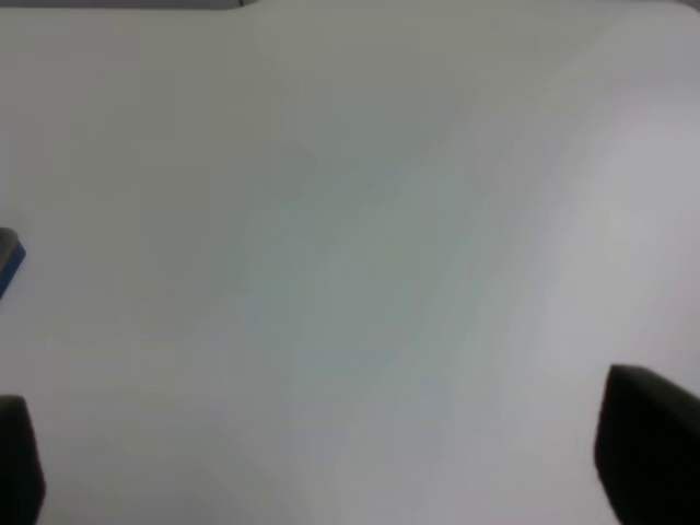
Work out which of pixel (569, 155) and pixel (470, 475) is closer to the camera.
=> Pixel (470, 475).
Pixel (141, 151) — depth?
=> 49.9 cm, roughly.
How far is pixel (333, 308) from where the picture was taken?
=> 41.4 cm.
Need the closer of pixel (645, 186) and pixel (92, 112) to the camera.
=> I'd say pixel (645, 186).
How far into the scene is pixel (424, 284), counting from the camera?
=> That's 42.0 cm.
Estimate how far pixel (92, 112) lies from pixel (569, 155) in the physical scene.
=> About 36.1 cm.
